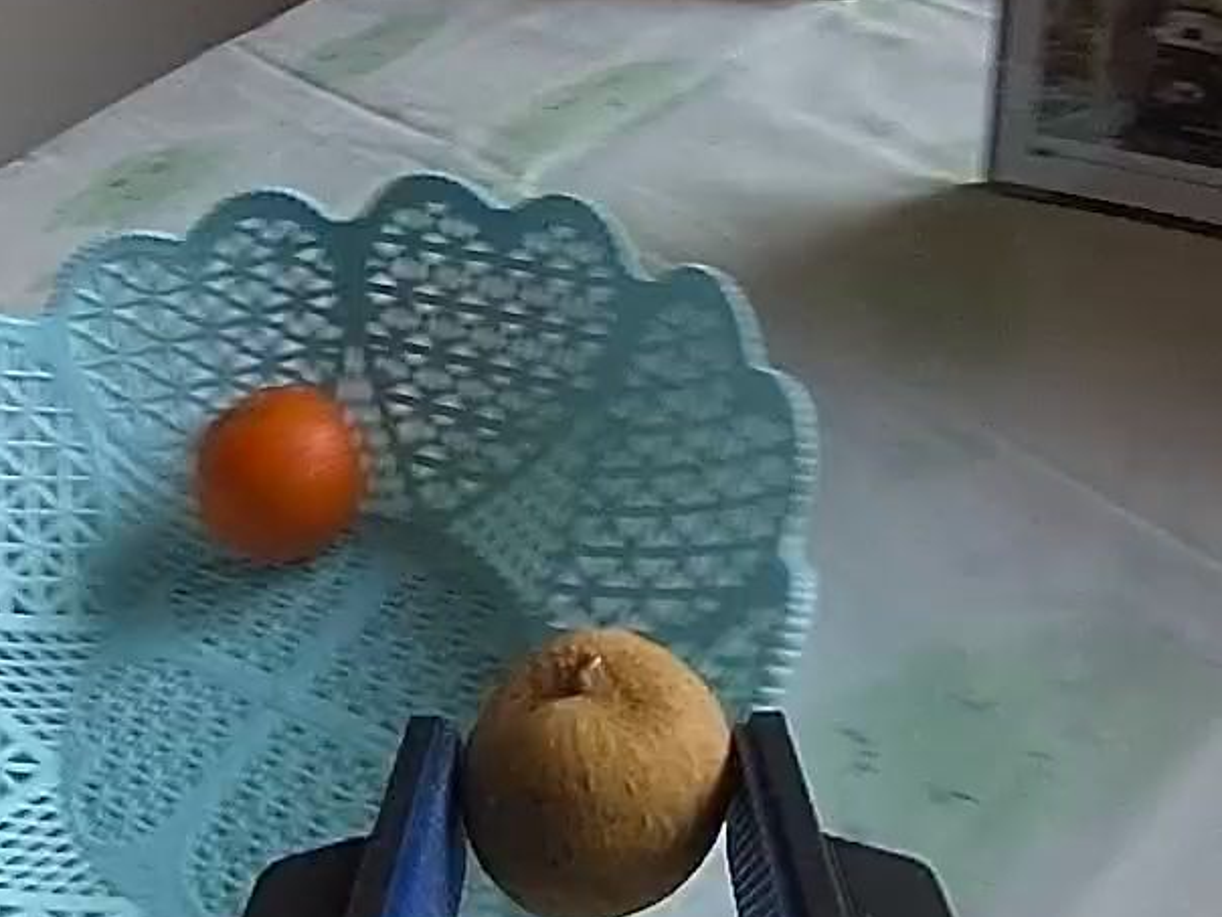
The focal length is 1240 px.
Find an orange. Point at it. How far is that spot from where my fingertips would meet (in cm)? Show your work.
Where the fingertips would meet: at (609, 773), depth ≈ 12.9 cm
Orange: at (276, 464), depth ≈ 25.5 cm
Forward = object depth − fingertip depth = 25.5 − 12.9 = 12.6 cm
Right of the fingertips ≈ -6.9 cm
Down from the fingertips ≈ -3.0 cm
Straight-line distance = √(forward² + right² + down²) = √(12.6² + (-6.9)² + (-3.0)²) = 14.7 cm
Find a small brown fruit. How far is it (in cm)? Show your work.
Position in the image: (601, 747)
Opposite edges: (466, 777), (727, 777)
Size in pixels = 727 − 466 = 261 px
Physical size ≈ 2.4 cm
Distance = focal length × physical size ÷ size in pixels = 1240 × 2.4 ÷ 261 = 11.4 cm
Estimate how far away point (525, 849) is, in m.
0.109
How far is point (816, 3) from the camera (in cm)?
45.8
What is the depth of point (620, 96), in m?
0.412
